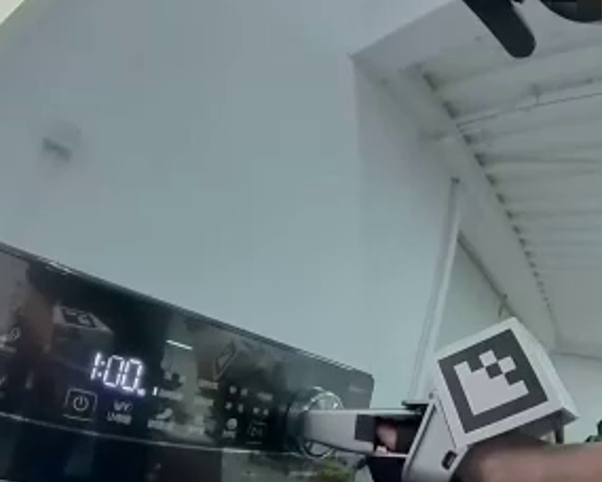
Question: What's the depth to the spot at x=360, y=428 (centimetres)?
Answer: 19.6

Question: Could you estimate how far the lit display near x=119, y=377 is from the camera (centimetres)?
Answer: 17.2

Question: does the camera sit more than 90 cm from the spot at x=499, y=89
Answer: yep

Question: Give the depth of the spot at x=322, y=94 relative to the camera. Report lengths in centimetres.
Answer: 147.8

Question: For this photo, is the spot at x=533, y=220 or the spot at x=117, y=271 closer to the camera?
Answer: spot at x=117, y=271

Question: Depth estimate for the spot at x=45, y=87, please. Report lengths in centimetres.
Answer: 79.0

Question: What's the straight distance from the lit display near x=119, y=377 over to the spot at x=450, y=263 (centimetres)?
Answer: 217.8

Question: How far is the spot at x=360, y=428 to the spot at x=117, y=271 (centimetres)?
Answer: 88.3

